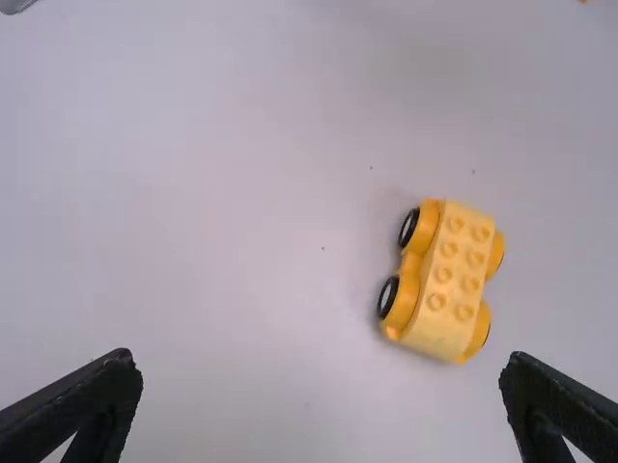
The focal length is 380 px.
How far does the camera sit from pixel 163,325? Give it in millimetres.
approximately 223 millimetres
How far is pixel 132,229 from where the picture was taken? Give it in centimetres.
approximately 23.9 centimetres
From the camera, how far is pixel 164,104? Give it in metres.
approximately 0.270 metres
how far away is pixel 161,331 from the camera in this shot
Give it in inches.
approximately 8.7 inches
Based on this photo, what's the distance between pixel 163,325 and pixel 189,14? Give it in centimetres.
approximately 24.3 centimetres
